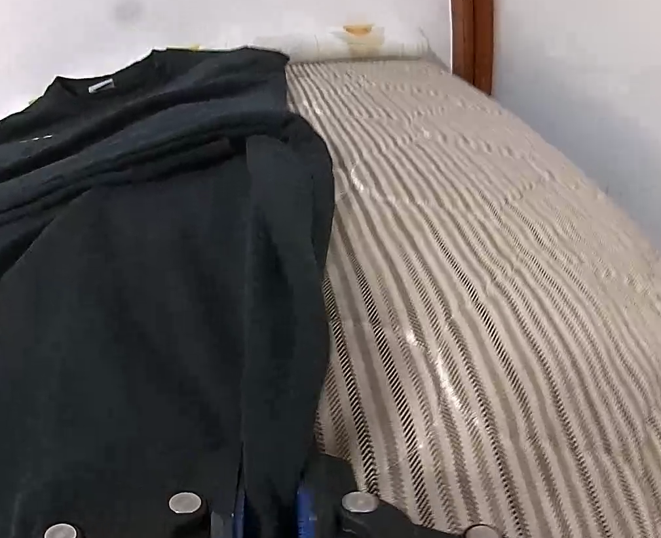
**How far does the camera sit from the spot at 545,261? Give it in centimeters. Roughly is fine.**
~18 centimeters

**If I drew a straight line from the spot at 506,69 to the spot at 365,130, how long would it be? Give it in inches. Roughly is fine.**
~15 inches

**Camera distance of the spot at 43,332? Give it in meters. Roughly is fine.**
~0.14 meters

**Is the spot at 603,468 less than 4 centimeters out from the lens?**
no

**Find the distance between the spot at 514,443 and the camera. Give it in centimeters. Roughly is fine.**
~11 centimeters

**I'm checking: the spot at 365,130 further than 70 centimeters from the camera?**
no

